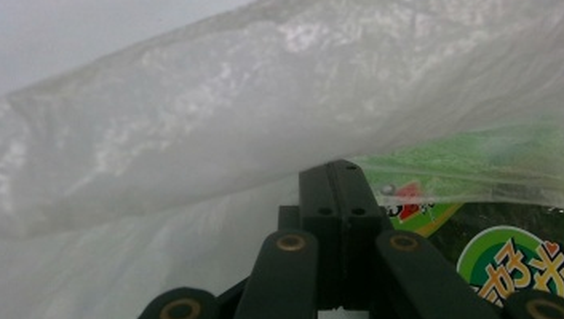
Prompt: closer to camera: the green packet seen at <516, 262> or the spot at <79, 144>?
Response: The spot at <79, 144>

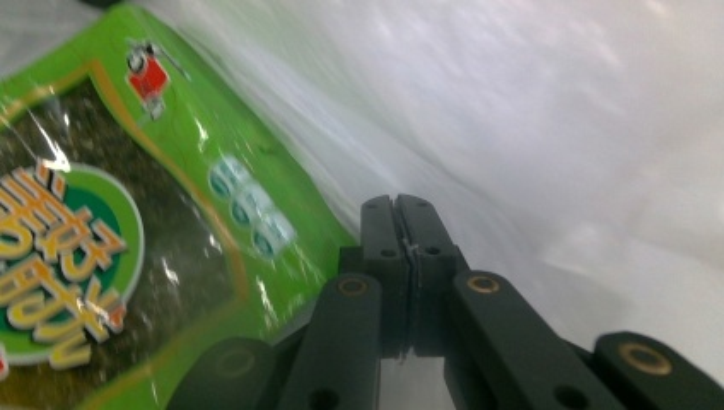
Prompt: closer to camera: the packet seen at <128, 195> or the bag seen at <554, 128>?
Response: The packet

